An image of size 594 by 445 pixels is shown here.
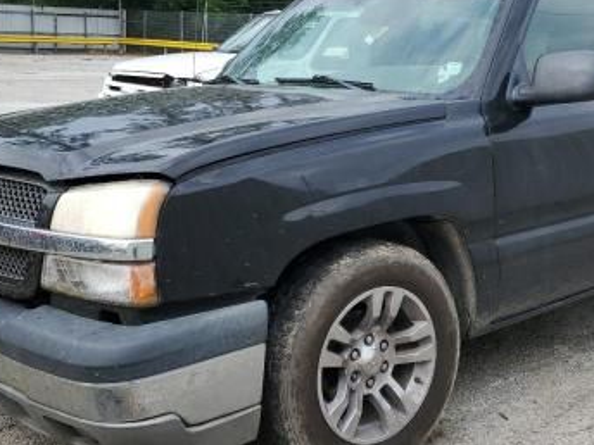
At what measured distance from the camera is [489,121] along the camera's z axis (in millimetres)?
3476

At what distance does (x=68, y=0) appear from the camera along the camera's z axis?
4956 centimetres

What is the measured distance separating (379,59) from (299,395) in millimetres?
1573

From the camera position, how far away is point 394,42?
3900 mm

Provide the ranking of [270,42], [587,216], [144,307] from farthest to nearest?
[270,42] → [587,216] → [144,307]

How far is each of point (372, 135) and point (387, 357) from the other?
0.77 m

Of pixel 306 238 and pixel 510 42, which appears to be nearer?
pixel 306 238

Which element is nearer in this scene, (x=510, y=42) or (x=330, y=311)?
(x=330, y=311)

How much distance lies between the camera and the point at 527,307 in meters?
3.77

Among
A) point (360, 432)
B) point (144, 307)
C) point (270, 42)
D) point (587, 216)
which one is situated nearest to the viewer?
point (144, 307)

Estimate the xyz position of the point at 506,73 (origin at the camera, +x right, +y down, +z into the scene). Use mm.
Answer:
(815, -582, 3570)

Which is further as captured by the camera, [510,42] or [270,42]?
[270,42]

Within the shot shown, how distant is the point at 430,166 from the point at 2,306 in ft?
4.88

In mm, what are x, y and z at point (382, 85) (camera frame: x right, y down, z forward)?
(344, -552, 3734)

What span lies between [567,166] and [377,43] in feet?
3.13

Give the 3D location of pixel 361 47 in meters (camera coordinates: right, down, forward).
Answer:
(0.28, -0.75, 4.00)

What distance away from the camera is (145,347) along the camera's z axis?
104 inches

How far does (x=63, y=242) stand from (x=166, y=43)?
126 ft

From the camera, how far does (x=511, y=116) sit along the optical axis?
3539mm

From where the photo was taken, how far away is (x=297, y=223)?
292cm

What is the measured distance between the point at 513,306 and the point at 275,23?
80.5 inches

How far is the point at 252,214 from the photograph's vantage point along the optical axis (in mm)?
2824

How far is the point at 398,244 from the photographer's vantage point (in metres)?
3.33
